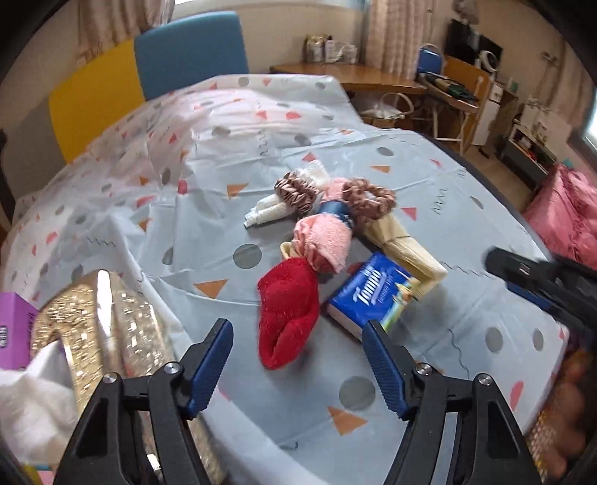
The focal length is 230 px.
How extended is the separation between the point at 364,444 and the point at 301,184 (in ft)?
0.847

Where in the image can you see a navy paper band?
(336, 212)

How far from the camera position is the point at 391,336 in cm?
18.8

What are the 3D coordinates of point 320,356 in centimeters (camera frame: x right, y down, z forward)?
(2.0, 8.2, 18.3)

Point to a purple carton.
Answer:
[15,328]

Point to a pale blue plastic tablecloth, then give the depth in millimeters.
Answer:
(429, 179), 310 millimeters

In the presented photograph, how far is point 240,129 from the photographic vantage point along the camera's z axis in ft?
1.031

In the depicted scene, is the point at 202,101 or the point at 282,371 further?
the point at 202,101

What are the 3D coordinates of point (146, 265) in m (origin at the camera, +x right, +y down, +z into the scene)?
(-0.173, 0.006, 0.224)

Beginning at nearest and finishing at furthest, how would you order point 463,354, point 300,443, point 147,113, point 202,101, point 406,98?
point 300,443, point 463,354, point 202,101, point 147,113, point 406,98

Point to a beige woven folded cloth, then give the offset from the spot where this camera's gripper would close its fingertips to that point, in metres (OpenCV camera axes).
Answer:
(407, 246), offset (0.110, -0.049, 0.078)

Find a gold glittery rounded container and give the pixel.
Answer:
[101,321]

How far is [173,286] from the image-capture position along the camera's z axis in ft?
0.695

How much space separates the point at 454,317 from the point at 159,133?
59.0 centimetres

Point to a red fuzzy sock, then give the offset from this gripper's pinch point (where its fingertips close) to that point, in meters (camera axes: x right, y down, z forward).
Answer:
[289, 317], offset (-0.005, 0.010, 0.046)

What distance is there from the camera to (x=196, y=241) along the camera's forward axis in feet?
0.787

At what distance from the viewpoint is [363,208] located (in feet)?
0.681

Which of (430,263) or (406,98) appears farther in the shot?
(406,98)

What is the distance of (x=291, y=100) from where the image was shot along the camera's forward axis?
49.9cm

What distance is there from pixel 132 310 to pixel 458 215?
39.7 cm

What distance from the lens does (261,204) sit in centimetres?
24.9

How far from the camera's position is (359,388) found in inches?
6.47

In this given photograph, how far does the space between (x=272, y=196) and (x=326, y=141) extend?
191 millimetres
